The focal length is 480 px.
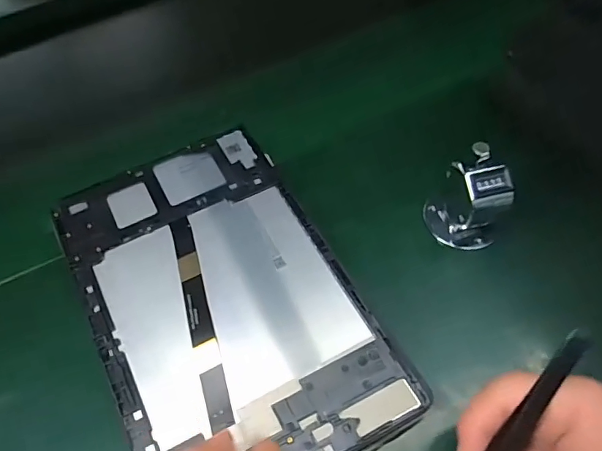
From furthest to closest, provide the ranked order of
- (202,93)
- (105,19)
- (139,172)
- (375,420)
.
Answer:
(202,93) > (105,19) > (139,172) > (375,420)

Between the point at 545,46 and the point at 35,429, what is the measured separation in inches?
20.89

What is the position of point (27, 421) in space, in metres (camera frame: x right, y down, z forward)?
(-0.262, 0.188, 0.438)

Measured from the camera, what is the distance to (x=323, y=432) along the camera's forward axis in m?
0.242

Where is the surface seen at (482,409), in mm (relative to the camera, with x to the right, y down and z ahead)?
(83, 84, 213)

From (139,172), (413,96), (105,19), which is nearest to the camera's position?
(139,172)

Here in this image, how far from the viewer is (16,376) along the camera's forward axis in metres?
0.442

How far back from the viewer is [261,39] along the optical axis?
0.999 m

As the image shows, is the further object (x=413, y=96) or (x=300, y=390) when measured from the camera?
(x=413, y=96)

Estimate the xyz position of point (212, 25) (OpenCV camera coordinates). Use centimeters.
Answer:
(-17.5, -38.6, 99.2)

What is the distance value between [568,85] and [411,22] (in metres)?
0.200

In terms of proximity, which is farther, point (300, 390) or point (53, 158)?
point (53, 158)

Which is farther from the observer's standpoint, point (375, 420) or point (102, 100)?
point (102, 100)

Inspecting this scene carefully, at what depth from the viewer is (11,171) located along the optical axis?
3.117 feet

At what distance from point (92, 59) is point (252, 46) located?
0.311 metres

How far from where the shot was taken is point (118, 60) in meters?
0.991

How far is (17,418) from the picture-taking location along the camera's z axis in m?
0.431

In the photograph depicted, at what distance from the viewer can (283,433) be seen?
0.788ft

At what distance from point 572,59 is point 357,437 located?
26.5 cm

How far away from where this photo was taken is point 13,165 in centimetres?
94.9

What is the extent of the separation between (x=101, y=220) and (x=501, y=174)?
0.262m

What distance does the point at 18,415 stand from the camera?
1.418ft

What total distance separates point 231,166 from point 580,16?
23.3 cm
